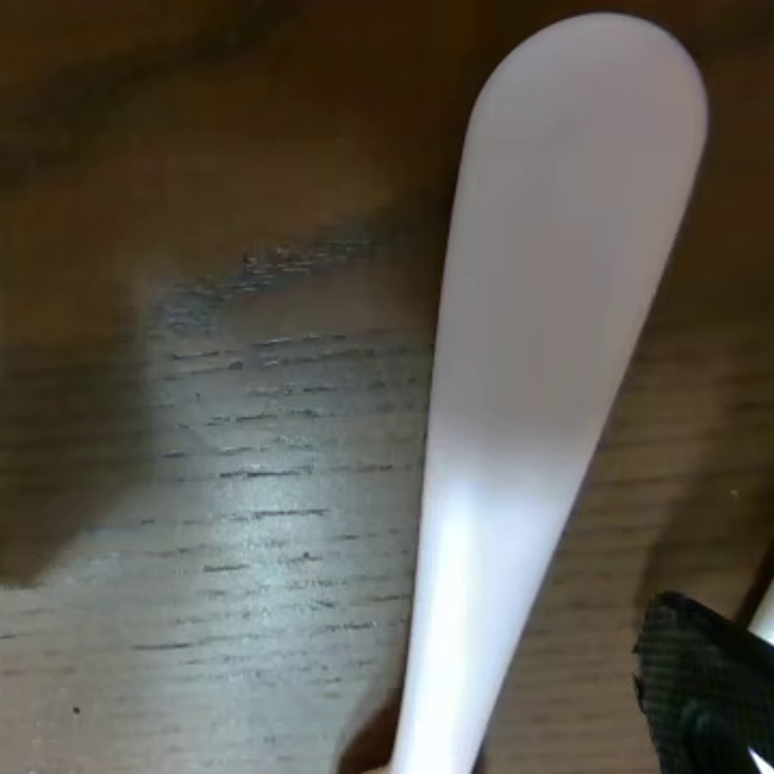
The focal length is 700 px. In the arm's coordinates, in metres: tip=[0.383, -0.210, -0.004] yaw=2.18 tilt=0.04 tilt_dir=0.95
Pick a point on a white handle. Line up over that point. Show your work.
White handle: pixel (585, 121)
Going straight down, the gripper lands at: (303, 605)
Gap right in the image ≈ 0.027 m
Gap up in the image ≈ 0.067 m
Image right, in the arm's axes = (cos(yaw), sin(yaw)) = (cos(2.18), sin(2.18)) = (-0.572, 0.820)
Image up, in the arm's axes = (-sin(yaw), cos(yaw)) = (-0.820, -0.572)
Move = gap right × image right + gap up × image up = 0.027 × (-0.572, 0.820) + 0.067 × (-0.820, -0.572) = (-0.070, -0.016) m
Target = tip + move = (0.383, -0.210) + (-0.070, -0.016) = (0.313, -0.226) m
Length of the move = √((-0.070)² + (-0.016)²) = 0.072 m
Already lined up (within 0.02 m)? 0.072 ≥ 0.02, so no
